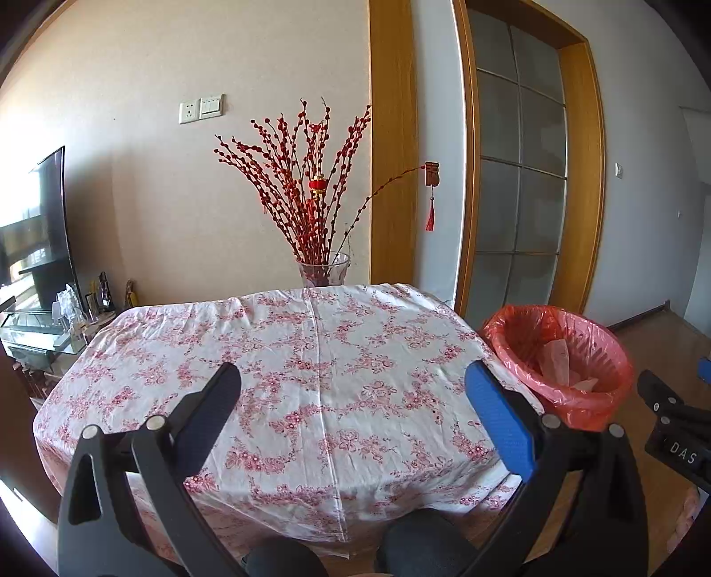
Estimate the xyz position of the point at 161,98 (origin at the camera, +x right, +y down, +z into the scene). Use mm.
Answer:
(-707, -709, 627)

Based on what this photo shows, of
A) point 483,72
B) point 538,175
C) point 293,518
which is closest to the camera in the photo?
point 293,518

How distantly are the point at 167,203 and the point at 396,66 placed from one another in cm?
94.9

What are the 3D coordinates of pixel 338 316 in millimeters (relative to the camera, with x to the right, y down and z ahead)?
(-26, 46, 469)

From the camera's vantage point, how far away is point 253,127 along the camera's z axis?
74.8 cm

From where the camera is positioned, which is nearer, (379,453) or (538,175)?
(379,453)

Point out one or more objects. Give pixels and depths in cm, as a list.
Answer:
- floral-clothed bench (311,355): 36.4 cm

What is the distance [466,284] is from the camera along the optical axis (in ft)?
3.440

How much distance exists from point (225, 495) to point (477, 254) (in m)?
1.478

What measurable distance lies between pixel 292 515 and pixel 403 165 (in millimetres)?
943

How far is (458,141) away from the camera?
33.20 inches

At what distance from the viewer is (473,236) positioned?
97.4cm

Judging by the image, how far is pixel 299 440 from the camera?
232mm

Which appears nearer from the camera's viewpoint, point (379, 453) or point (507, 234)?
point (379, 453)

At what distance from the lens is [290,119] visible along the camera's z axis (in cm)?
75.8

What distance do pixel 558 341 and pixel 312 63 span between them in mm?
1067

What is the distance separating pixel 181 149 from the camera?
72.8 centimetres

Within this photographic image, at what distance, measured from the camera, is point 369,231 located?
93.8 centimetres
